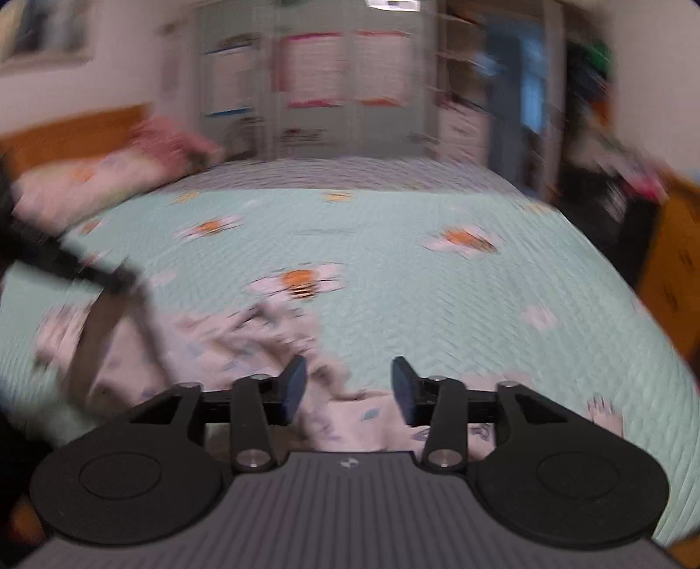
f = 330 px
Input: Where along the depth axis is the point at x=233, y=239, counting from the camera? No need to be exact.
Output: 24 inches
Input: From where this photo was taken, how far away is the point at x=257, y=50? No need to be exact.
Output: 82 inches
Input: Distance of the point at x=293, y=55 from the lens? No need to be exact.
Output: 82 inches
